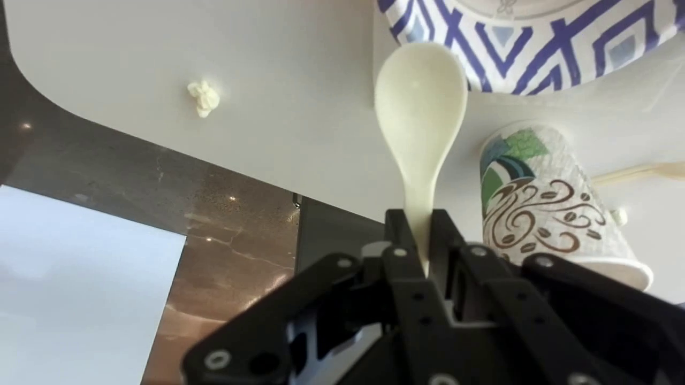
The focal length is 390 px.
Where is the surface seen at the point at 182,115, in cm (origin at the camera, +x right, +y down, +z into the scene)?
(-11.8, -5.7, 28.4)

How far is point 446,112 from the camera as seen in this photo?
0.522ft

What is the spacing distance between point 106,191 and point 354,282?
2006mm

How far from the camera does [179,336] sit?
245.7 centimetres

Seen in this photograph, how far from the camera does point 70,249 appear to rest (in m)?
1.84

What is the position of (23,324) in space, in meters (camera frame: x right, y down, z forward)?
(-1.376, 0.562, 1.682)

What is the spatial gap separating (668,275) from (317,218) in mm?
677

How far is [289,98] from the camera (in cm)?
26.9

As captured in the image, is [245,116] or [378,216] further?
[378,216]

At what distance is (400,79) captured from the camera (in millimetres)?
162

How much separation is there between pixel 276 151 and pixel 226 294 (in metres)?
2.46

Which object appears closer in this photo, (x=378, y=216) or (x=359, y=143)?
(x=359, y=143)

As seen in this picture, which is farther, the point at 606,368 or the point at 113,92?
the point at 113,92

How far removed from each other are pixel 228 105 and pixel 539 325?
0.24 m

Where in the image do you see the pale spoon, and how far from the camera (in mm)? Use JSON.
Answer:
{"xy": [421, 101], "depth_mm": 161}

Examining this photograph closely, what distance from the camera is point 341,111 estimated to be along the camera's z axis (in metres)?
0.28

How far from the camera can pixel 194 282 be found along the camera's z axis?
2443mm

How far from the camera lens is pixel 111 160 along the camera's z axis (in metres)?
1.61
